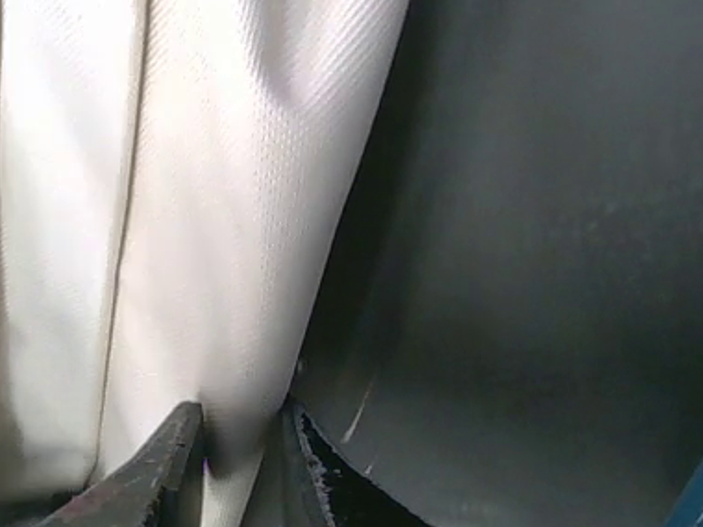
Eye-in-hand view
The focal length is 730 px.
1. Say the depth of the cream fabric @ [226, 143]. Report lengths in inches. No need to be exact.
Its depth is about 5 in.
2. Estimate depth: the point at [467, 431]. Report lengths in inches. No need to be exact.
Close to 6 in.
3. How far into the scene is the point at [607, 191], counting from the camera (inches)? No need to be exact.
I'd say 5 in.
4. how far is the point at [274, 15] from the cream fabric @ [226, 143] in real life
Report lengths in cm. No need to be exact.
Best guess: 2 cm.
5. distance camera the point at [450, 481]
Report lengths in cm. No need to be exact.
It's roughly 15 cm from the lens.
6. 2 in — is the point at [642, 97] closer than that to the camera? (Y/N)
N
